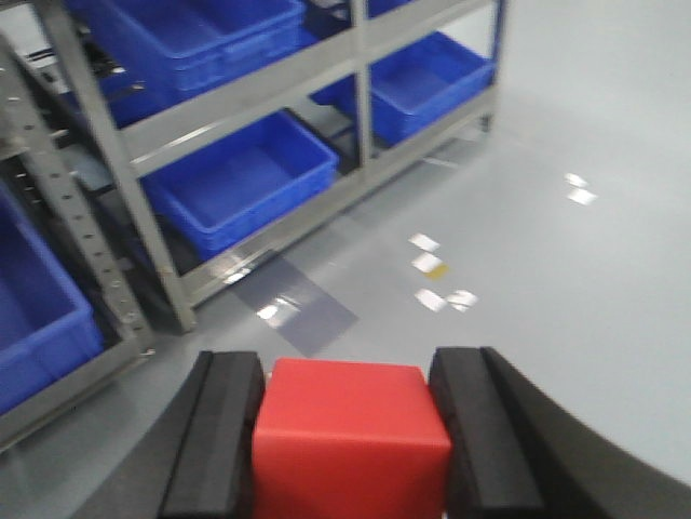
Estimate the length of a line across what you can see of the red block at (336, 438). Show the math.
True size ≈ 3.5 cm
Endpoints: (253, 438), (449, 438)
Size in the image = 449 − 253 = 196 px
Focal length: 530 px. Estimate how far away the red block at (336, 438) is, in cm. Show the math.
Depth = focal length × true size / size in the image = 530 × 3.5 / 196 = 9.5 cm
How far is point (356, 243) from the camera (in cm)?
153.0
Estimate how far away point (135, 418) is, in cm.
119.4
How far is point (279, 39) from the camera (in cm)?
118.2
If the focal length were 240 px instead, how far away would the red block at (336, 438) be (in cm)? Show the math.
Depth = focal length × true size / size in the image = 240 × 3.5 / 196 = 4.3 cm
